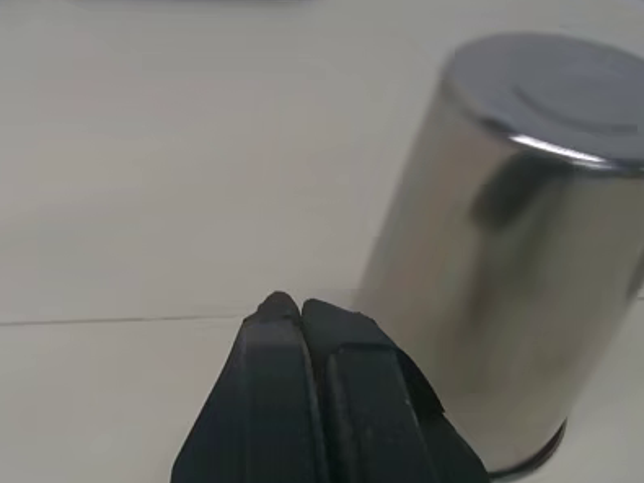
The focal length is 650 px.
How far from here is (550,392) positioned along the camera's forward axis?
0.137 metres

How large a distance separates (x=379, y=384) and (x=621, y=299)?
0.260 ft

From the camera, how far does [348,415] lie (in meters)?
0.065

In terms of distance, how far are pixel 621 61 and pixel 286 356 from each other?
0.100 meters

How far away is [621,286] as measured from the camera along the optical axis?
12.4 centimetres

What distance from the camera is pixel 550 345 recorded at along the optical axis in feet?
0.416

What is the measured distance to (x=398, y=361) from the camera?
75mm

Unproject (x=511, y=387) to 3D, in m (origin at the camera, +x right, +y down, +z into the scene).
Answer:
(0.037, 0.029, 0.133)

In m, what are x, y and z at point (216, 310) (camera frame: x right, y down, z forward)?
(-0.031, 0.020, 0.185)

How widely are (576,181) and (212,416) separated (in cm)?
6.9

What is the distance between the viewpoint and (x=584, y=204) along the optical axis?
10.8 cm

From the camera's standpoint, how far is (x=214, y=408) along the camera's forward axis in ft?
0.225

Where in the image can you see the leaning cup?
[548,248]

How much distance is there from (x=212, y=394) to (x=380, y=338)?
0.021 metres

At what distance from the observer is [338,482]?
0.061m
